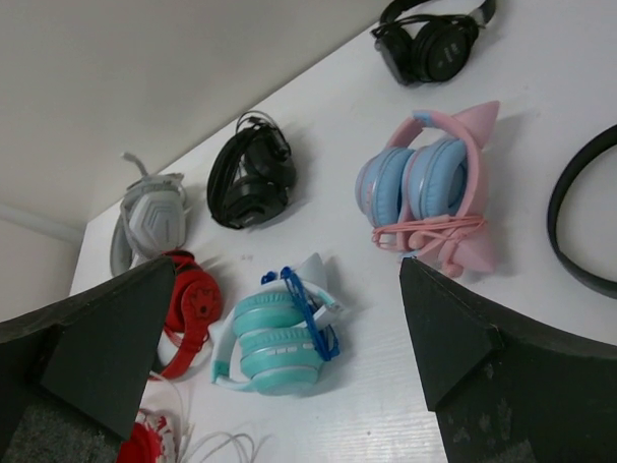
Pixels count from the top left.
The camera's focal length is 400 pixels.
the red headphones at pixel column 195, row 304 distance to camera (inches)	20.4
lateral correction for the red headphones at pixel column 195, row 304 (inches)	left by 5.2
